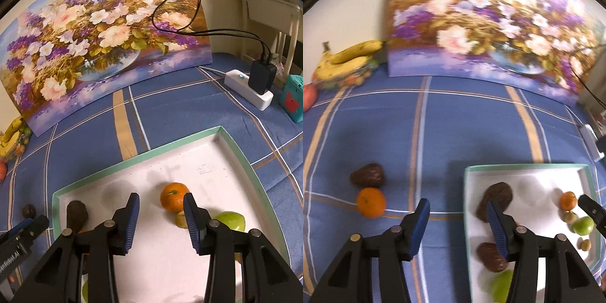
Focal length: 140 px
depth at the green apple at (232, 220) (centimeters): 11.8
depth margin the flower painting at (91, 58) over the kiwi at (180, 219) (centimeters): 12.8
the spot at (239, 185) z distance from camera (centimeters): 16.5
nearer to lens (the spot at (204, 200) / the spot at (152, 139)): spot at (204, 200)
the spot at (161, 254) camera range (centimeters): 14.4
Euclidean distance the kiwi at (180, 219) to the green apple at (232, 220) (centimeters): 5.8
